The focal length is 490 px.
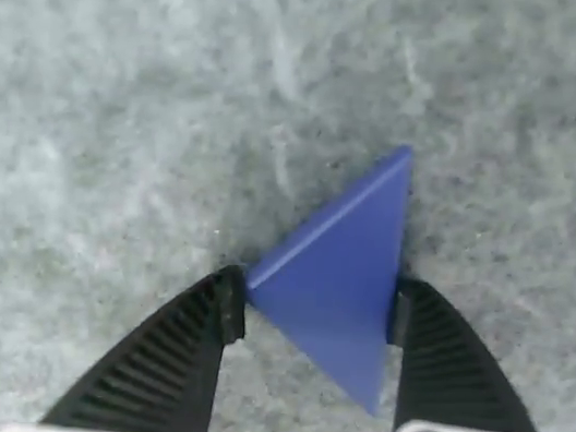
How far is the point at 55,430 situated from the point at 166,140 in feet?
0.20

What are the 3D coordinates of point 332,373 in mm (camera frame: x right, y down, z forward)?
(11, 39, 123)

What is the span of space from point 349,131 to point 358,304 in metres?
0.04

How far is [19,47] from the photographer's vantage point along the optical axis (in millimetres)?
102

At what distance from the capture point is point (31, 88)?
0.345ft

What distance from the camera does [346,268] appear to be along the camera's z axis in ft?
0.36

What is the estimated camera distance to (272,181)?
11.1 centimetres

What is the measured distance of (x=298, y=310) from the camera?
0.375ft

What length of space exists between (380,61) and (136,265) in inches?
2.89

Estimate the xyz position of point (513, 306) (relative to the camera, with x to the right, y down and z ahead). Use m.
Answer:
(0.056, 0.022, 0.122)

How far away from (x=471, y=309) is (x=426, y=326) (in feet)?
0.09

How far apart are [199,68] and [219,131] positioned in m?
0.01

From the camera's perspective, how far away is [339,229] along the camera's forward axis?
0.347ft

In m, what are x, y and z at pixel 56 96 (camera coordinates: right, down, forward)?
(-0.050, -0.026, 0.106)

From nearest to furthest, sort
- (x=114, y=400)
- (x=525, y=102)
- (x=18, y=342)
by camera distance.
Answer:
(x=114, y=400)
(x=525, y=102)
(x=18, y=342)

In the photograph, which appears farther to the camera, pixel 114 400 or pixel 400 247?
pixel 400 247

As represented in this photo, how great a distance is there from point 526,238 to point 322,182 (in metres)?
0.05

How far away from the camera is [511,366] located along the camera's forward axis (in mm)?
128

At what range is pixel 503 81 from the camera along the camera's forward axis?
0.10 meters

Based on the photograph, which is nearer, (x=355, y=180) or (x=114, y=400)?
(x=114, y=400)

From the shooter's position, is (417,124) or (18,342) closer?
(417,124)

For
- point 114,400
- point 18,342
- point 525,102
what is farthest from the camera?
point 18,342

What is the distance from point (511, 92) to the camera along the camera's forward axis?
0.10 metres
